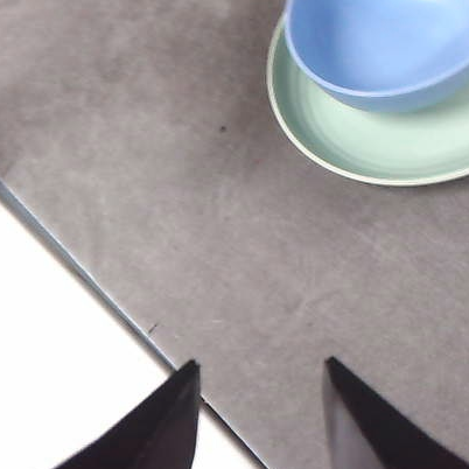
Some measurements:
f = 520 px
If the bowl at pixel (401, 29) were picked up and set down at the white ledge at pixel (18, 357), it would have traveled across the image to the left.
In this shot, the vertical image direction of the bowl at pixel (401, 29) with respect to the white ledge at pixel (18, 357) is up.
